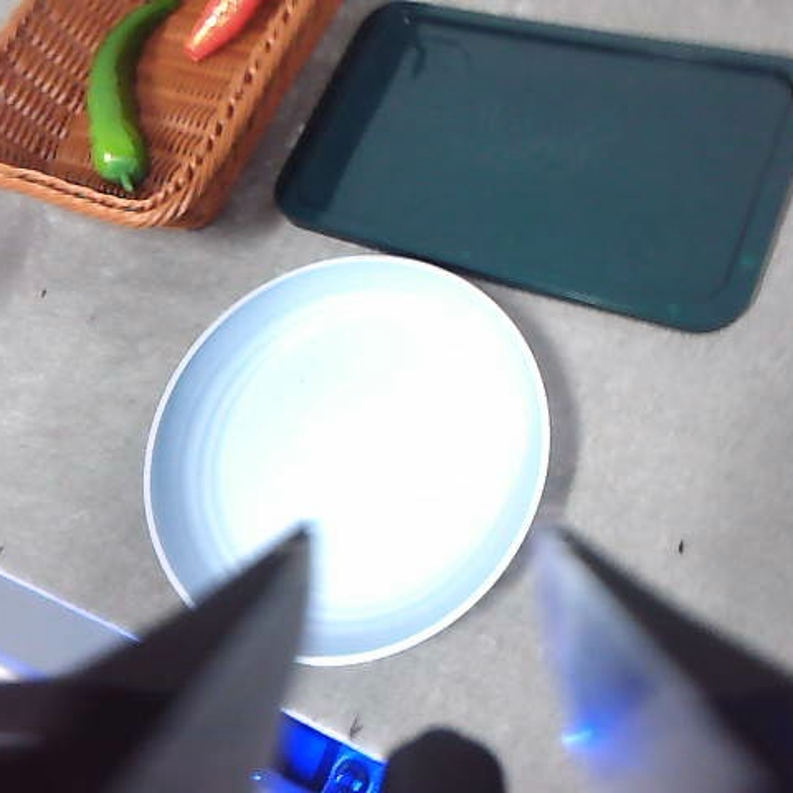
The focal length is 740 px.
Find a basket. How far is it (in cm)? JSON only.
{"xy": [45, 157], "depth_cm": 48.5}
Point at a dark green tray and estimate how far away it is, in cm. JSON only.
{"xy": [549, 157], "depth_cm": 40.1}
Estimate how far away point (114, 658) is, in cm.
8.4
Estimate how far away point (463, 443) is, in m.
0.360
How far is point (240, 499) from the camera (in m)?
0.378
